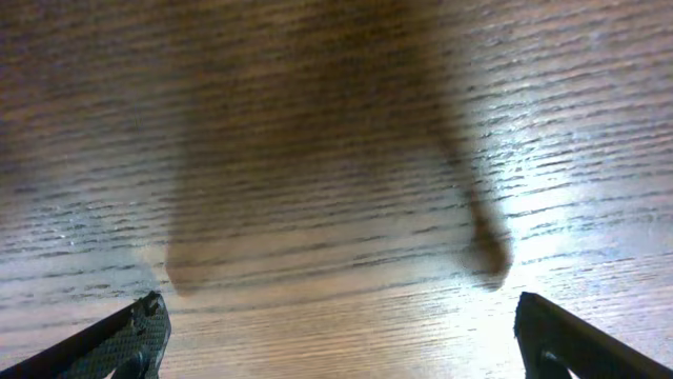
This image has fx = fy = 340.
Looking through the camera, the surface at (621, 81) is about 7.1 cm away.
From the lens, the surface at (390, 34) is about 6.6 cm away.
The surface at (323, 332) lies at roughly 11.1 cm from the camera.
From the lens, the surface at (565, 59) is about 6.8 cm away.
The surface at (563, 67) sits 6.9 cm from the camera.
